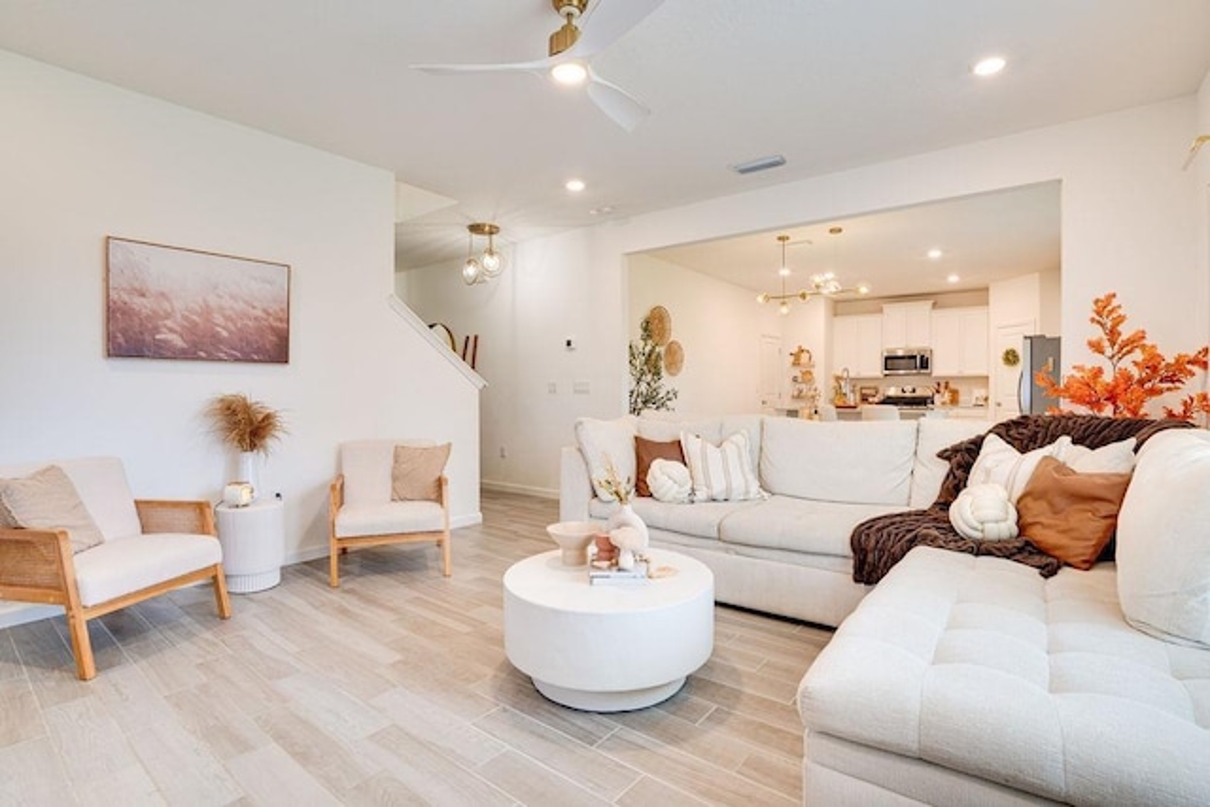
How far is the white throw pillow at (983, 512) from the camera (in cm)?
242.0
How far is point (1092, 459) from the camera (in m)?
2.305
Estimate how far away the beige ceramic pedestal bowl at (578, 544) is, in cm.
244.5
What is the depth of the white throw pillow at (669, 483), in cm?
345.5
